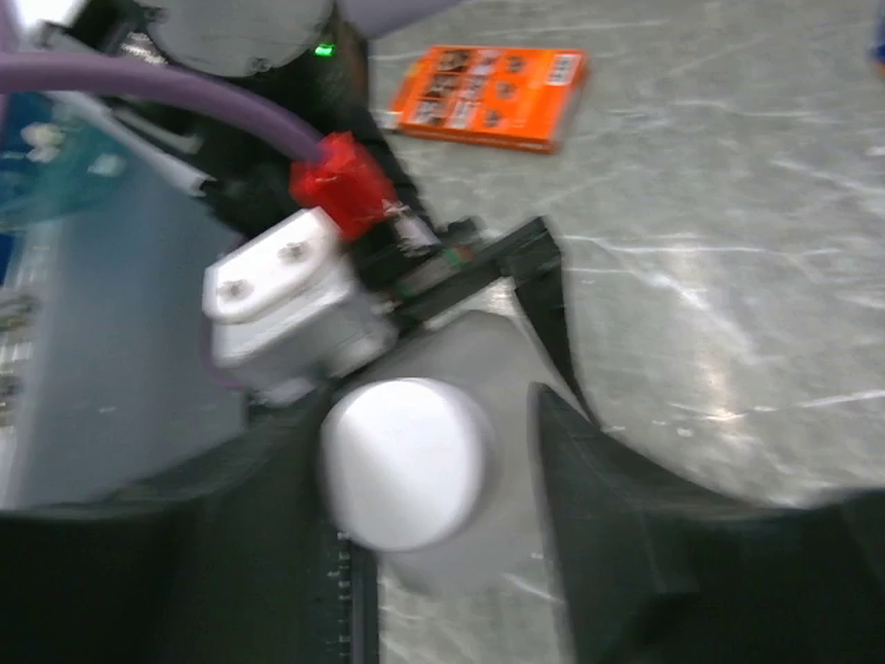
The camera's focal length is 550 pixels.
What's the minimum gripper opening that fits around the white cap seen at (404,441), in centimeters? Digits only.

3.8

